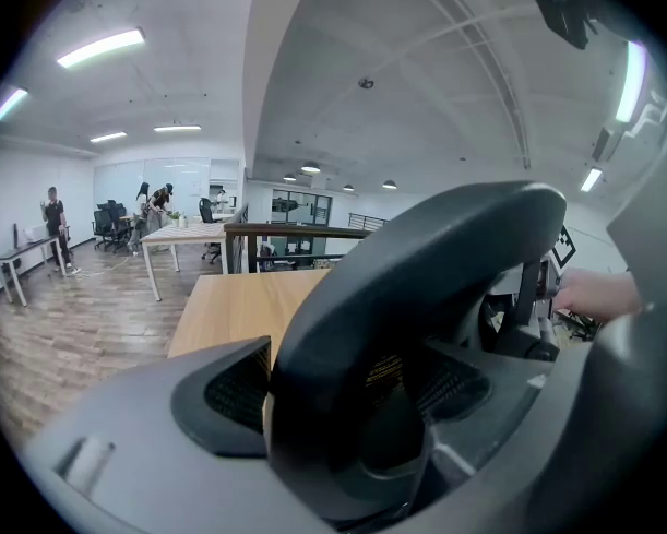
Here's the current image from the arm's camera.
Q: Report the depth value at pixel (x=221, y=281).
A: Roughly 80 centimeters.
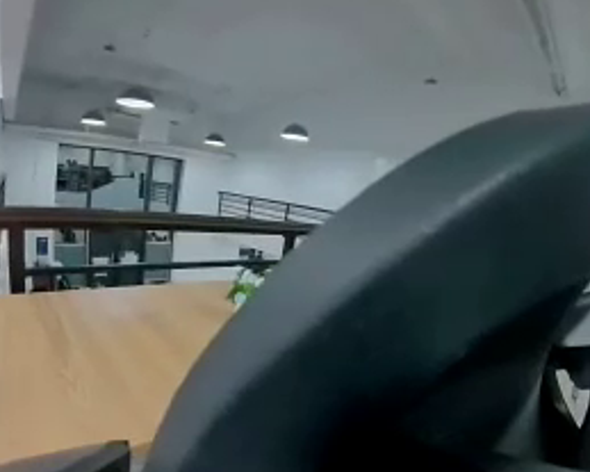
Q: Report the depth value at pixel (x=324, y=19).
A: Roughly 396 centimeters.
